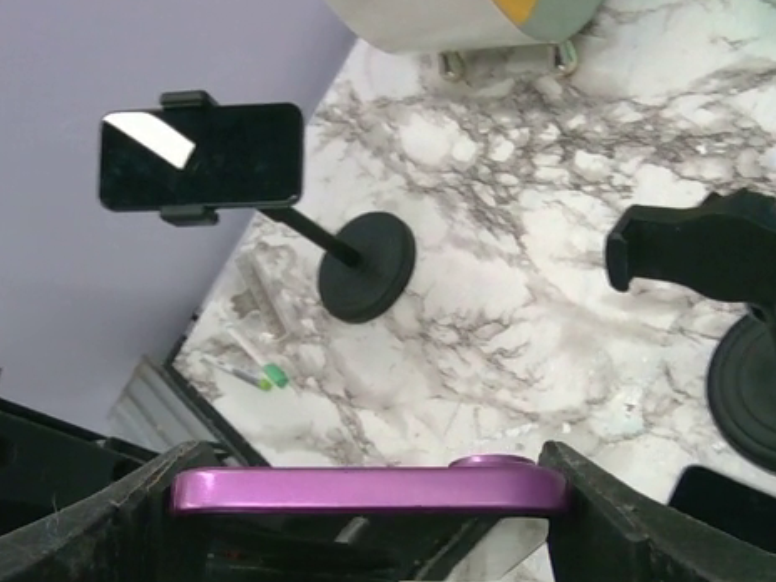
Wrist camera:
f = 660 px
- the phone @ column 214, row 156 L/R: left
